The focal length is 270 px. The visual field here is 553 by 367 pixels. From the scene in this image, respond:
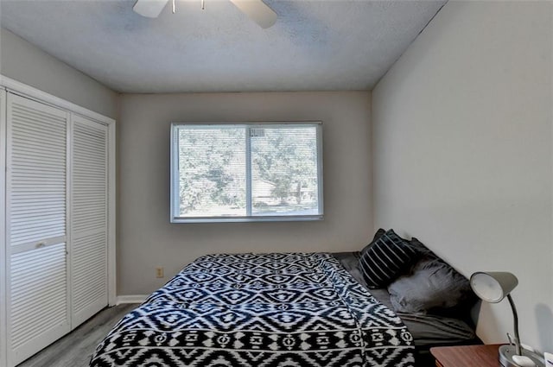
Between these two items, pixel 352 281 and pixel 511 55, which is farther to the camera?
pixel 352 281

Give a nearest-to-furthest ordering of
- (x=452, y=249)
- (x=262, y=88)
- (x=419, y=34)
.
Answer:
(x=452, y=249)
(x=419, y=34)
(x=262, y=88)

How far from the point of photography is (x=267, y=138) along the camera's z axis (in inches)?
123

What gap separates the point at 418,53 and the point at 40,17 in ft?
8.74

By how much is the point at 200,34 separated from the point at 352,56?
4.18 ft

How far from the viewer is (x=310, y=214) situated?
123 inches

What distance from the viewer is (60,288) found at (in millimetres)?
2416

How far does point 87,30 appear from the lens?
196 cm

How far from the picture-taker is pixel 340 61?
97.2 inches

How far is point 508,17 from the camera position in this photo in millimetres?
1244

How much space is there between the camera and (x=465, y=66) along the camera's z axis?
156 cm

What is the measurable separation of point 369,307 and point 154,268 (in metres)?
2.51

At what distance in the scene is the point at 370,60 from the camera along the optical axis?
8.05 feet

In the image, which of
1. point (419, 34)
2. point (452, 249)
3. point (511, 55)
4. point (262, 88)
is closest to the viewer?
point (511, 55)

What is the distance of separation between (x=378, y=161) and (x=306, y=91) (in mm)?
1154

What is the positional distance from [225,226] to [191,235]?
41 centimetres

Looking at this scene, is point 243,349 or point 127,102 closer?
point 243,349

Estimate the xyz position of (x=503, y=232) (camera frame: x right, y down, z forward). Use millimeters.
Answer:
(1077, 234, 1303)

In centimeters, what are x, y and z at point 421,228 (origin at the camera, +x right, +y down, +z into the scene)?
(111, 34, 210)

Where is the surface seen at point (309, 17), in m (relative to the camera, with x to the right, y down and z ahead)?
(0.22, -1.10, 1.82)

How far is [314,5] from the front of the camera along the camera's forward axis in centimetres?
170

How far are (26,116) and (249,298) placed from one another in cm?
219

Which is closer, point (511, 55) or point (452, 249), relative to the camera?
point (511, 55)
